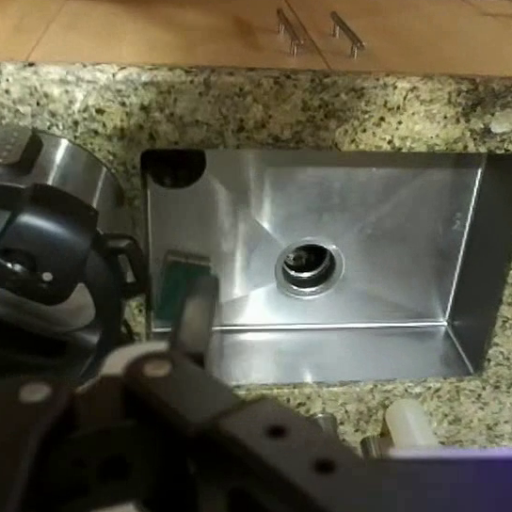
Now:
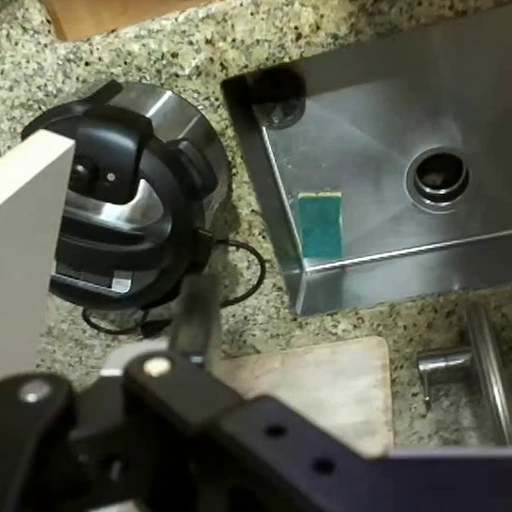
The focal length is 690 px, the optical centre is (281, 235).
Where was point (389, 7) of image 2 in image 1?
[336, 126]
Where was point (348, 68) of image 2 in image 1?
[257, 154]
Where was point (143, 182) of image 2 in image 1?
[81, 283]
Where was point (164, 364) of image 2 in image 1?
on the gripper
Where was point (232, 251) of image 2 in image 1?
hidden
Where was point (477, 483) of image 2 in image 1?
on the gripper
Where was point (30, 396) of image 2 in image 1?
on the gripper
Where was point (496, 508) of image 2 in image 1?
on the gripper
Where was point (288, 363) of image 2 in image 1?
hidden
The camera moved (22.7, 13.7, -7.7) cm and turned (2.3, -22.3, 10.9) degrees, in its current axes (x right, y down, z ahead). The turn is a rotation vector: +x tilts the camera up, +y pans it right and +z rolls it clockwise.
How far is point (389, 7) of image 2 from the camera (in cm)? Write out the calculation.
In image 1: (336, 126)
Lens distortion: small
Corrected for the turn = (336, 126) rotated by (-2.3, 22.3, -10.9) degrees = (605, 107)
Parallax in x = 605 − 389 = 216 px
Pixels from centre = 605 − 281 = 324 px
Depth = (focal length × move right − pixels from centre × move ahead) / parallax = (690 × 22.7 − 324 × (-7.7)) / 216 = (15663 − (-2494.8)) / 216 = 18157.8 / 216 = 84.1 cm
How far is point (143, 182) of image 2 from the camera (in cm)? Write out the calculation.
In image 1: (81, 283)
Lens distortion: small
Corrected for the turn = (81, 283) rotated by (-2.3, 22.3, -10.9) degrees = (368, 320)
Parallax in x = 368 − 143 = 225 px
Pixels from centre = 368 − 281 = 87 px
Depth = (focal length × move right − pixels from centre × move ahead) / parallax = (690 × 22.7 − 87 × (-7.7)) / 225 = (15663 − (-669.9)) / 225 = 16332.9 / 225 = 72.6 cm
